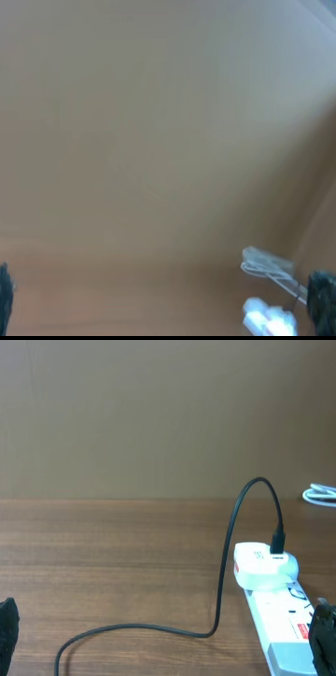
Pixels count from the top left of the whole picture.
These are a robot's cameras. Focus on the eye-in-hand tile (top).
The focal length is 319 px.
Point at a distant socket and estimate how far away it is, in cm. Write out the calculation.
Pixel: (274, 325)
Edges: (243, 322), (296, 322)
Size in the image = 296 - 243 = 53 px
Actual size ≈ 11.2 cm
Distance from the camera = focal length × actual size / size in the image = 319 × 11.2 / 53 = 67.4 cm
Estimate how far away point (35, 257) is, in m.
0.653
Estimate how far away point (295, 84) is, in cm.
83.3
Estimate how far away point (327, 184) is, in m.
1.057
